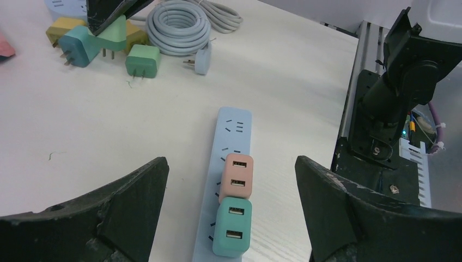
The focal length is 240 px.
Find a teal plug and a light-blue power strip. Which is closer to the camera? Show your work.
Teal plug: pixel (231, 236), depth ≈ 17.8 cm
Light-blue power strip: pixel (231, 140), depth ≈ 28.0 cm
Comparison: 17.8 < 28.0
Closer: teal plug
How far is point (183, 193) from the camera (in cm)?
26.4
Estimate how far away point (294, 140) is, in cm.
32.9
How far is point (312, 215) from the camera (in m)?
0.116
